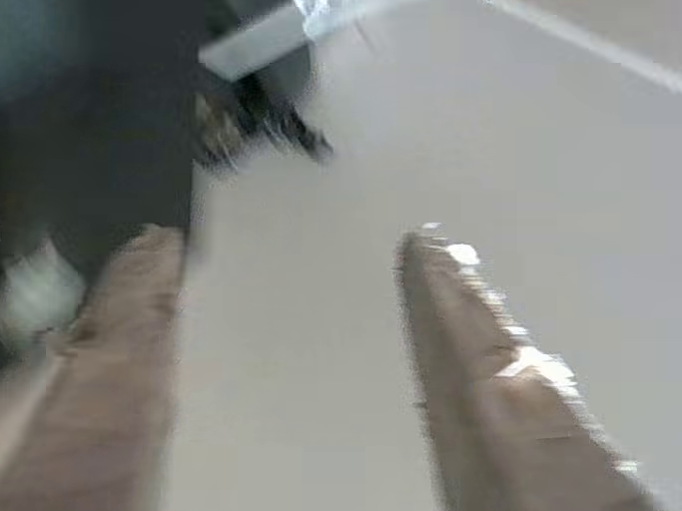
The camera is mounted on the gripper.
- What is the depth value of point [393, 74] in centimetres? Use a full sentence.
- Looking through the camera, point [393, 74] is about 50.2 cm away.
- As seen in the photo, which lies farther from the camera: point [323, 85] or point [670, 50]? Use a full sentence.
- Checking point [323, 85] against point [670, 50], the farther from the camera turns out to be point [323, 85].
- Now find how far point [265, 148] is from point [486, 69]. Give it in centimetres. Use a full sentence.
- A string stretched from point [486, 69] to point [265, 148] would measure 16.9 cm.
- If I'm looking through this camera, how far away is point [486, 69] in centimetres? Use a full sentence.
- Looking through the camera, point [486, 69] is about 48.3 cm away.
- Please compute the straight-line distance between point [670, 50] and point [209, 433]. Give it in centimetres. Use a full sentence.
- The Euclidean distance from point [670, 50] to point [209, 433] measures 38.1 cm.
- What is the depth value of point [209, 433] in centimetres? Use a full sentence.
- Point [209, 433] lies at roughly 45.3 cm from the camera.
